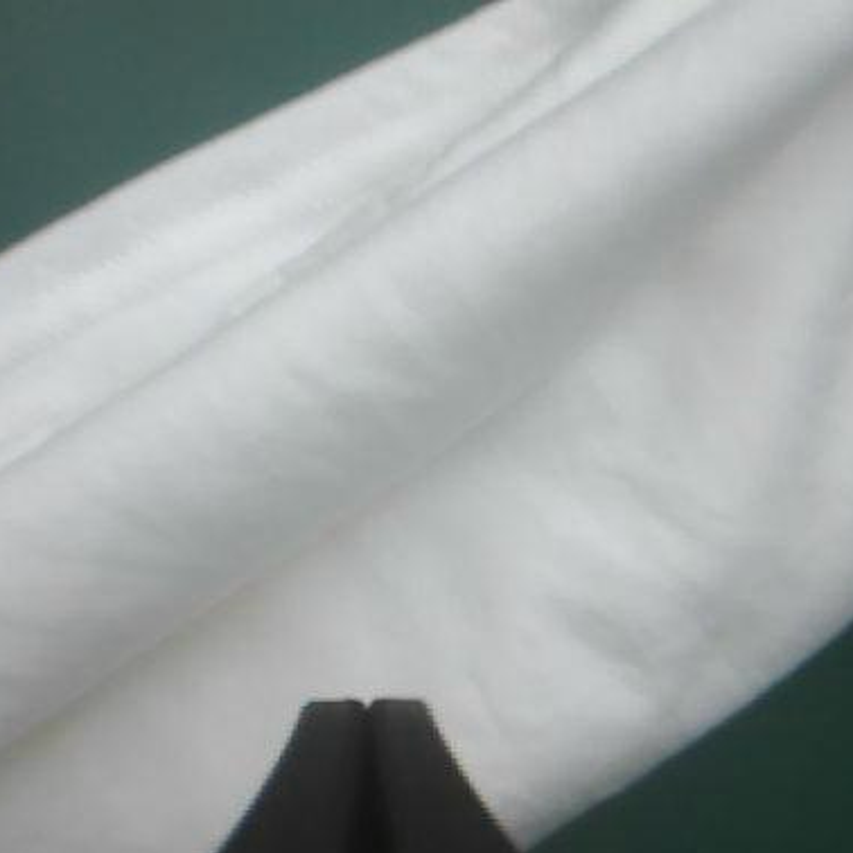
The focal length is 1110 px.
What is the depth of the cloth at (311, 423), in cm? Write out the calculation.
True size ≈ 13.5 cm
Opposite edges: (181, 156), (510, 829)
Size in the image = √((510 - 181)² + (829 - 156)²) = 749 px
Distance = focal length · true size / size in the image = 1110 · 13.5 / 749 = 20.0 cm
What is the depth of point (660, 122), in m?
0.188
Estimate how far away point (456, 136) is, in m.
0.206
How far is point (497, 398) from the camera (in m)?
0.198
